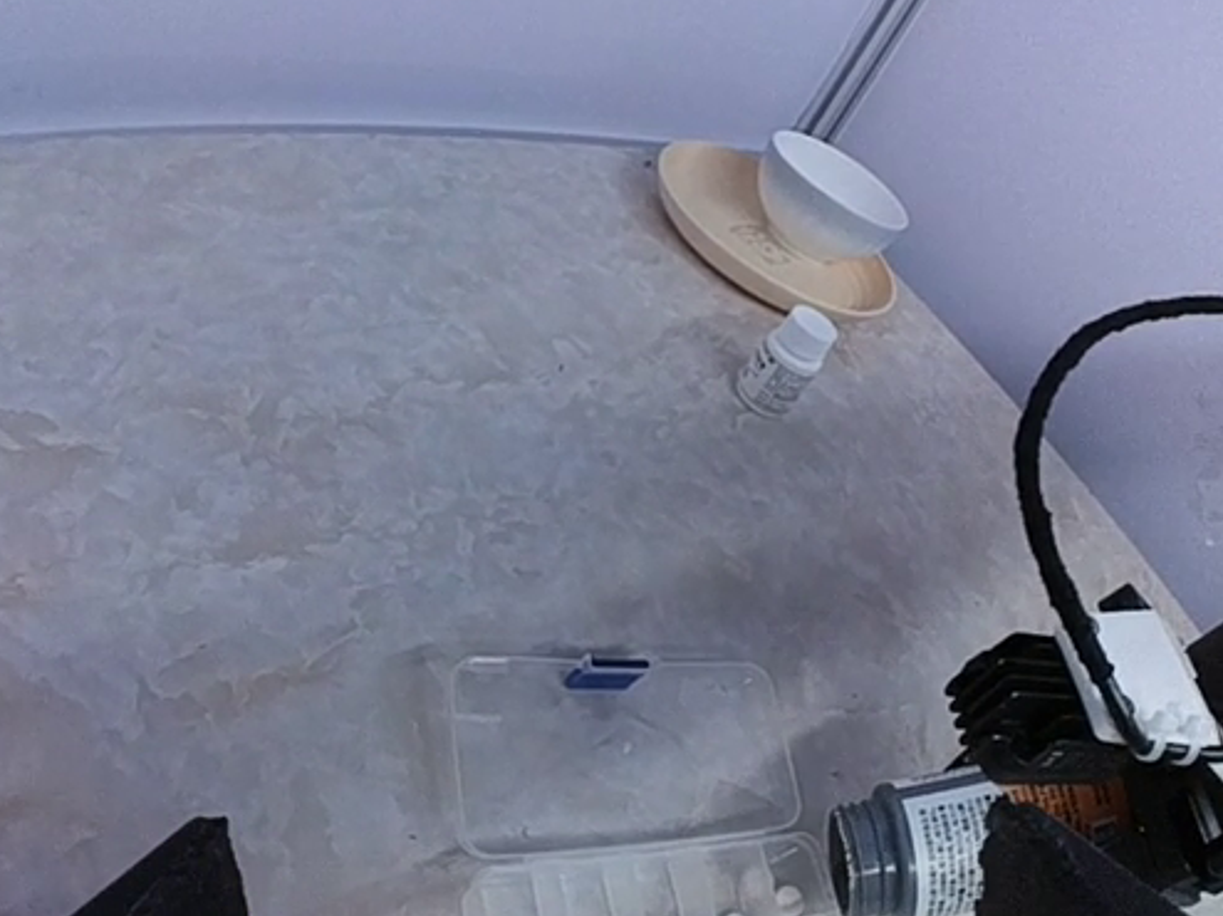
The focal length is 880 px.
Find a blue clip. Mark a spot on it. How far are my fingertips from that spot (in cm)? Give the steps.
Where the fingertips would meet: at (612, 869), depth ≈ 9.4 cm
Blue clip: at (602, 672), depth ≈ 30.7 cm
Ahead = object depth − fingertip depth = 30.7 − 9.4 = 21.3 cm
Right of the fingertips ≈ -0.1 cm
Down from the fingertips ≈ 3.4 cm
Distance = √(ahead² + right² + down²) = √(21.3² + (-0.1)² + 3.4²) = 21.6 cm
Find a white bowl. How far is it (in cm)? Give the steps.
Position in the image: (833, 211)
Edge pixels: (761, 162), (886, 246)
Size in pixels = √((886 − 761)² + (246 − 162)²) = 151 px
Actual size ≈ 10.8 cm
Distance from the camera = focal length × actual size ÷ size in pixels = 880 × 10.8 ÷ 151 = 62.9 cm
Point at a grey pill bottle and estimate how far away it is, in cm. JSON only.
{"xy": [904, 845], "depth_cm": 24.3}
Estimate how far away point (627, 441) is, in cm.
41.6
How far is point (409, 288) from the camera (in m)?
0.426
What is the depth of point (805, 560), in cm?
41.5
